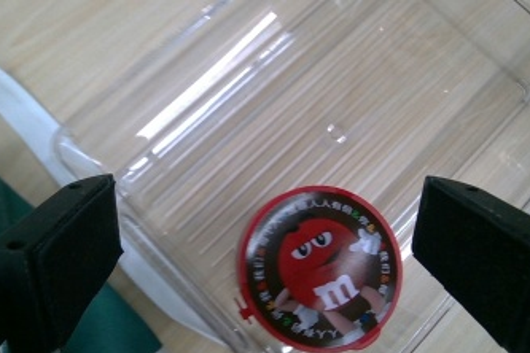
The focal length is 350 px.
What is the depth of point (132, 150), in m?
0.219
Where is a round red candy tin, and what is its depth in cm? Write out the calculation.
Pixel: (320, 263)
Endpoints: (319, 186), (319, 352)
Apparent size = 352 − 186 = 166 px
True size ≈ 6.2 cm
Depth = focal length × true size ÷ apparent size = 350 × 6.2 ÷ 166 = 13.1 cm
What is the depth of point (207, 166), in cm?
21.9
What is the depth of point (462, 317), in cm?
21.1
